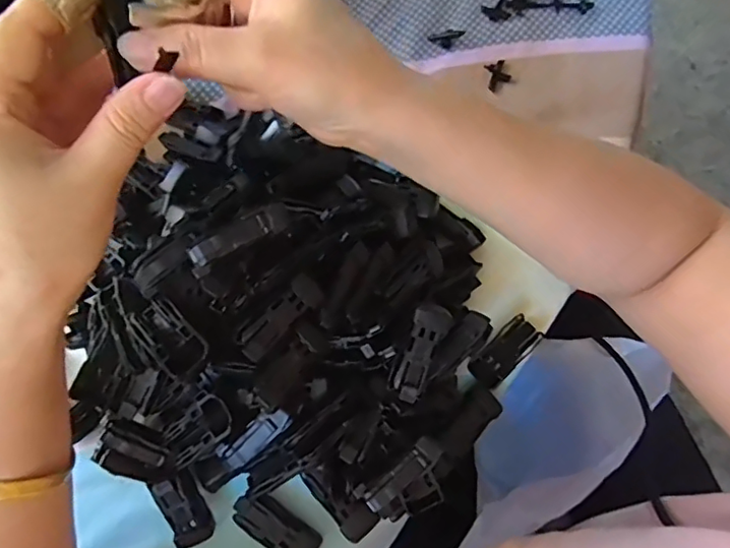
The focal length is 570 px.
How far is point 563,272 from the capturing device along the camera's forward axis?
0.334m

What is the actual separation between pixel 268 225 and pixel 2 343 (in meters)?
0.108

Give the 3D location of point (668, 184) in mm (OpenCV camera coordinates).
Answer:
(163, -48, 309)

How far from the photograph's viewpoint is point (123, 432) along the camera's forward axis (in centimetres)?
28.6

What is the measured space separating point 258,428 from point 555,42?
340mm

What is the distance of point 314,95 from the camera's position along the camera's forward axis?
226 millimetres

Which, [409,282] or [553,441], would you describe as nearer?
[409,282]

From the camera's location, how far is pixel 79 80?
0.230 metres

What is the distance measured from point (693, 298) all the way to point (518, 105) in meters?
0.175

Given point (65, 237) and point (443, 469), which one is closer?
point (65, 237)

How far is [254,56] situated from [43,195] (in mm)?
91

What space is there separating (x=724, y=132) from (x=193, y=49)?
4.808 feet

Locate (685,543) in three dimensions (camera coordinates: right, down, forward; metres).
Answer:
(0.133, 0.112, 0.242)

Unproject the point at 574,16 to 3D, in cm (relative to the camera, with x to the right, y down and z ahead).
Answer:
(15.5, -19.0, 42.2)

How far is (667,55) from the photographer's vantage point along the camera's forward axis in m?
1.405

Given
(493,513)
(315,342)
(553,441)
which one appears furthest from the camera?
(553,441)

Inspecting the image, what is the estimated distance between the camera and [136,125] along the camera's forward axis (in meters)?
0.209

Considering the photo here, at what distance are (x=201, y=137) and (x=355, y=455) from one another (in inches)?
8.49

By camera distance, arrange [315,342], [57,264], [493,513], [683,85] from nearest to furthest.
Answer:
1. [57,264]
2. [315,342]
3. [493,513]
4. [683,85]

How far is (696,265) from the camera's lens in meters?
0.300

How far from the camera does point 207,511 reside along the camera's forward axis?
0.309m

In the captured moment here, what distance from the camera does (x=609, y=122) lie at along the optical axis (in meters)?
0.393

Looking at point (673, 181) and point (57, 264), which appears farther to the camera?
point (673, 181)
